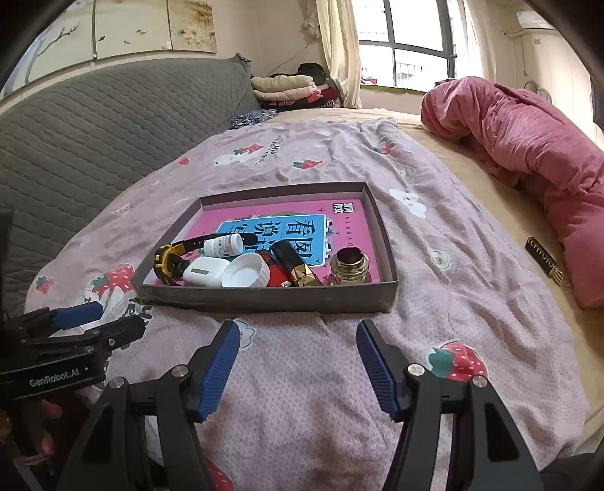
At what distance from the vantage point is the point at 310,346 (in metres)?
0.194

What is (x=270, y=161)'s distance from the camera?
0.560 metres

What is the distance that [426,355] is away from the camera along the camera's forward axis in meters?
0.153

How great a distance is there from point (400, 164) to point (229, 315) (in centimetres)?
49.6

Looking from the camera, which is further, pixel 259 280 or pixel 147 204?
pixel 147 204

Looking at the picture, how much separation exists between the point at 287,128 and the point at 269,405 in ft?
3.072

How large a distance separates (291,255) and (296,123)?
870 mm

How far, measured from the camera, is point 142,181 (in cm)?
62.9

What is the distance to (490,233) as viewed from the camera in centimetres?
26.4

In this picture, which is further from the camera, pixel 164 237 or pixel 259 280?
pixel 164 237

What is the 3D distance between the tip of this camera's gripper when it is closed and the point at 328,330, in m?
0.081

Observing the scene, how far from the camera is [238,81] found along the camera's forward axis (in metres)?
1.257

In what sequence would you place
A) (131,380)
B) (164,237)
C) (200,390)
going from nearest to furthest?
(200,390)
(131,380)
(164,237)

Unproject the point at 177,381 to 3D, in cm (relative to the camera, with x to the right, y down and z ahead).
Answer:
(-4.3, 4.1, 6.6)

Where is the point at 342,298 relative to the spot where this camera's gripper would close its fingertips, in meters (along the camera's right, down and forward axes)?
(0.036, -0.007, 0.069)

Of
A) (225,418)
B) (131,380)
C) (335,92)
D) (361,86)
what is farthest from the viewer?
(361,86)

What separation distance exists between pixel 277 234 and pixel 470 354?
270 mm

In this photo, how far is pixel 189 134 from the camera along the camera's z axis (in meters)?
0.920

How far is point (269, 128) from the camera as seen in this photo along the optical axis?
868 mm

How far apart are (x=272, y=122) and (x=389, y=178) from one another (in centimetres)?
109.7

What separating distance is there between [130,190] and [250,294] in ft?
2.266

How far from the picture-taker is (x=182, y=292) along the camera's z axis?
0.219m

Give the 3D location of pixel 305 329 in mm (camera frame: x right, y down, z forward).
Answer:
(6, 59, 206)

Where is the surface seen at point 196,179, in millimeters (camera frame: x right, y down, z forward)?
(-280, -230, 552)

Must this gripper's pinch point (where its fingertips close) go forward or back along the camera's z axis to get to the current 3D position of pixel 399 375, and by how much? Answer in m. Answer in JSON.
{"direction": "back", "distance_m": 0.057}

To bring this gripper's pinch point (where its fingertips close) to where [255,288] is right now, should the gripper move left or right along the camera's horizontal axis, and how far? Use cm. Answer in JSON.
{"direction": "left", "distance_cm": 4.0}
